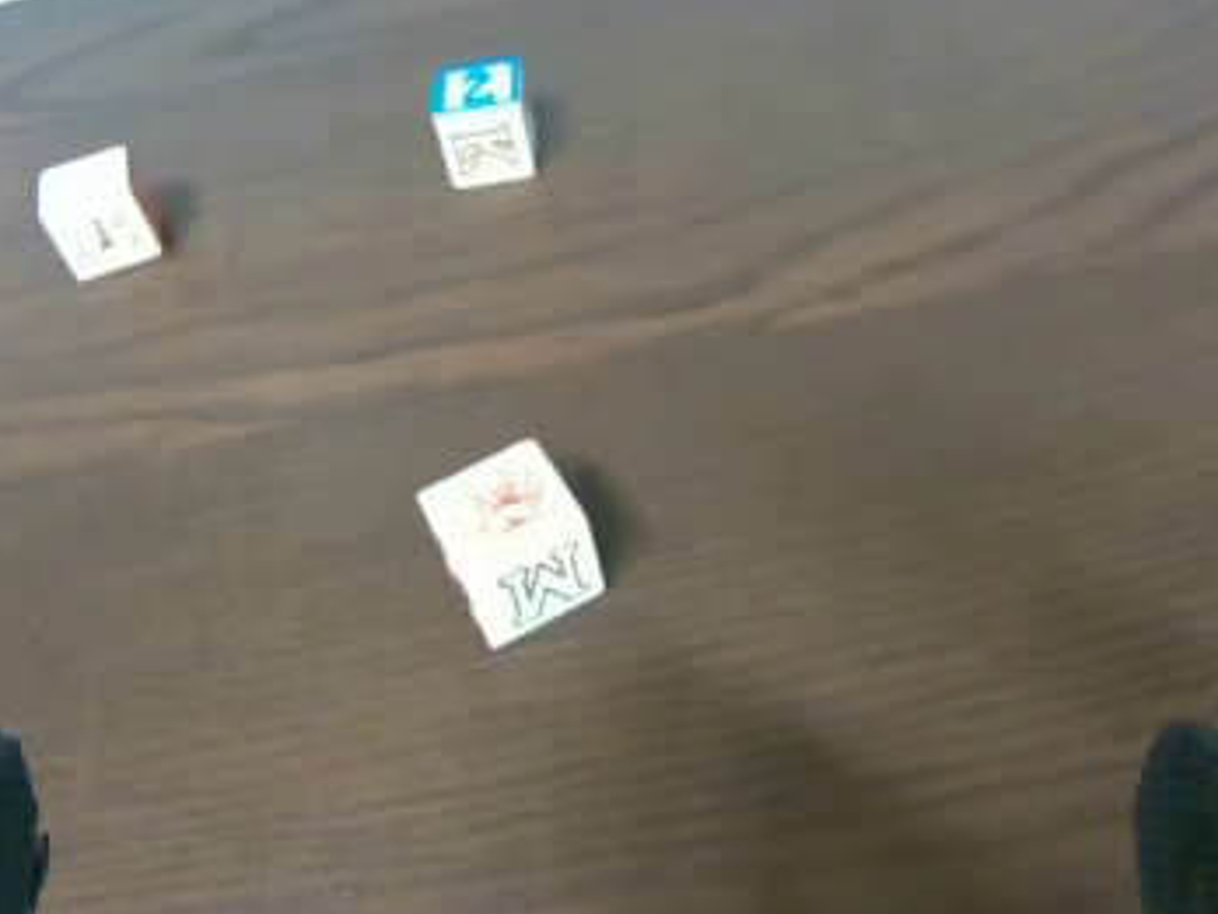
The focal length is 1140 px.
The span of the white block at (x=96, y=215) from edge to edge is 1.3 inches.
